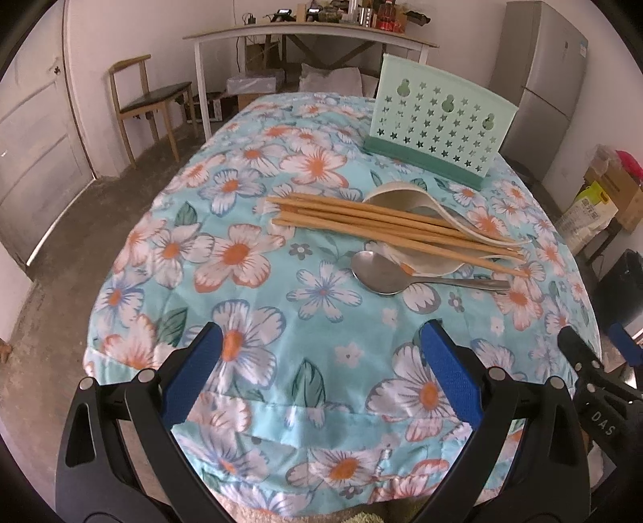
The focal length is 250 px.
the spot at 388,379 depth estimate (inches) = 5.3
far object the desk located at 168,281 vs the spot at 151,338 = desk located at 168,281
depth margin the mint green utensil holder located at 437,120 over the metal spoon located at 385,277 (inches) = 2.8
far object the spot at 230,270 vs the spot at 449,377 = spot at 230,270
